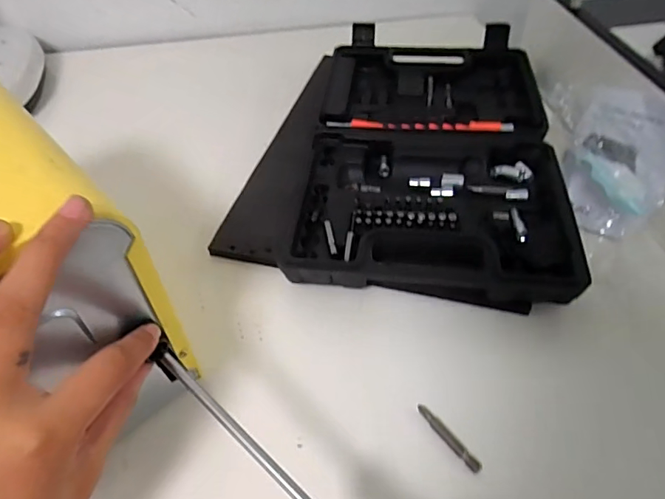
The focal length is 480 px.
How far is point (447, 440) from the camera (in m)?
0.281
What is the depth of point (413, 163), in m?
0.430
